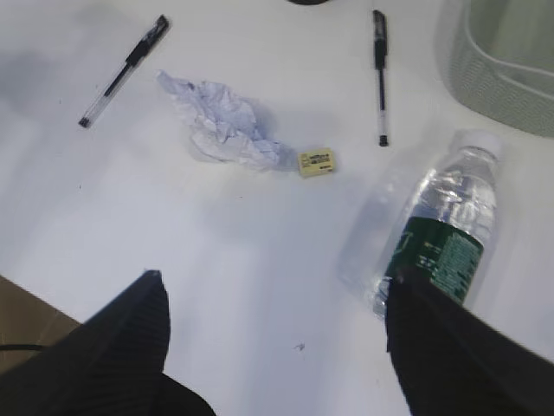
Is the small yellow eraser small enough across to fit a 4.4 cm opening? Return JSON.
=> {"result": true}
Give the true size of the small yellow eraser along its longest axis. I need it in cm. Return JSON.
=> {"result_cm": 3.4}
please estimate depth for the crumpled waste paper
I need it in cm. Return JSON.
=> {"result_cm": 36.3}
